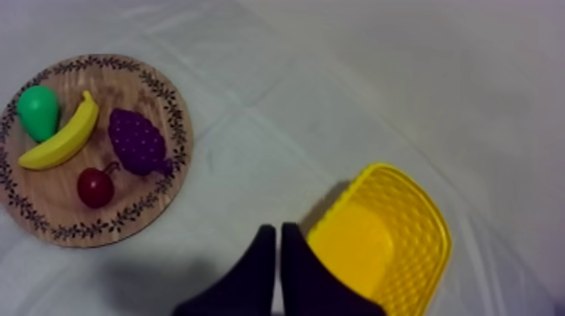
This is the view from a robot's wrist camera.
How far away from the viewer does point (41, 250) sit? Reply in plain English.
Looks like 30.0cm.
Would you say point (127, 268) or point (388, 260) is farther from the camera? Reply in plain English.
That's point (388, 260).
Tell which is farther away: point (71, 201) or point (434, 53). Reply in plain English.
Point (434, 53) is further away.
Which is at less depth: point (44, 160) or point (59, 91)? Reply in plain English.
The closer one is point (44, 160).
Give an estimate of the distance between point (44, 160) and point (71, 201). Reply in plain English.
roughly 6.3cm
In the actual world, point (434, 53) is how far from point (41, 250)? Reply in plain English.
Around 64.9cm, point to point.
